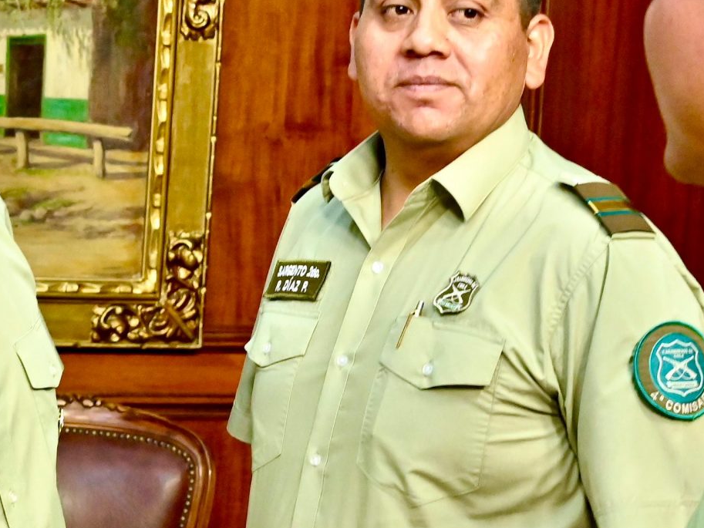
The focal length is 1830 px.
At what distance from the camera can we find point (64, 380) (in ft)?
12.7

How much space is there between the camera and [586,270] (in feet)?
6.99

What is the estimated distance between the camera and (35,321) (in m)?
2.13

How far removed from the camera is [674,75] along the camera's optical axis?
4.46ft

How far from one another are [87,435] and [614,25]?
1.57m

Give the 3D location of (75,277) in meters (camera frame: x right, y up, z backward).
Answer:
(-0.58, -0.03, -3.85)

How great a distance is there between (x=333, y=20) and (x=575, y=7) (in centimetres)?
58

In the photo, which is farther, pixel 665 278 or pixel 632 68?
pixel 632 68

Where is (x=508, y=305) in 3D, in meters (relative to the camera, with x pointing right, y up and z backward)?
(0.18, -0.05, -2.15)

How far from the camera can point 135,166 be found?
3.88m

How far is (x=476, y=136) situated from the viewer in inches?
90.8

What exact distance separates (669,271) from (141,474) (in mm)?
1560

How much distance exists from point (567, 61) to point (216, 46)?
82cm

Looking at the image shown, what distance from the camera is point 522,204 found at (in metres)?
2.25

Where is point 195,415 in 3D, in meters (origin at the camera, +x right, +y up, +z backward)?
(-0.34, -0.33, -3.94)

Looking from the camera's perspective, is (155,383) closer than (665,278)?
No

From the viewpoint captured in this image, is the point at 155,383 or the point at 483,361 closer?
the point at 483,361

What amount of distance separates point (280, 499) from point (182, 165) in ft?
5.64

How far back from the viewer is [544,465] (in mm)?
2106

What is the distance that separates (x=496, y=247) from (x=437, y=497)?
32 centimetres

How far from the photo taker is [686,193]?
13.9 feet
